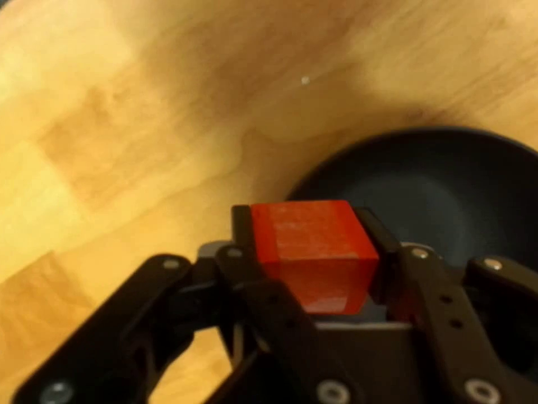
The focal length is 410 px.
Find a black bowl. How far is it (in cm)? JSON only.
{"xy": [476, 186], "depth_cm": 24.0}
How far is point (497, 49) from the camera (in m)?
0.23
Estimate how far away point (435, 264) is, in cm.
12.1
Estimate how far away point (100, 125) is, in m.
0.28
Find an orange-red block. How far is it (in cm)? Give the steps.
Position in the image: (319, 238)
Edges: (313, 201), (317, 315)
Span in the image = √((317 - 313)² + (315 - 201)²) = 114 px
Actual span ≈ 4.1 cm
Depth = focal length × actual span / span in the image = 410 × 4.1 / 114 = 14.7 cm
